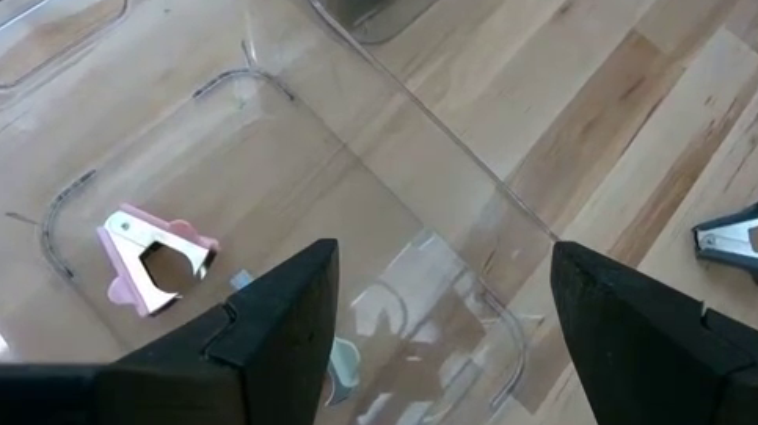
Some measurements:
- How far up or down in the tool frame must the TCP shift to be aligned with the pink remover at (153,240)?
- 0.052m down
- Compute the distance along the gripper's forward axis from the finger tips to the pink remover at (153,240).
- ~0.122m
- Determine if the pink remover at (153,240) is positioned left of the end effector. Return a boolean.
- true
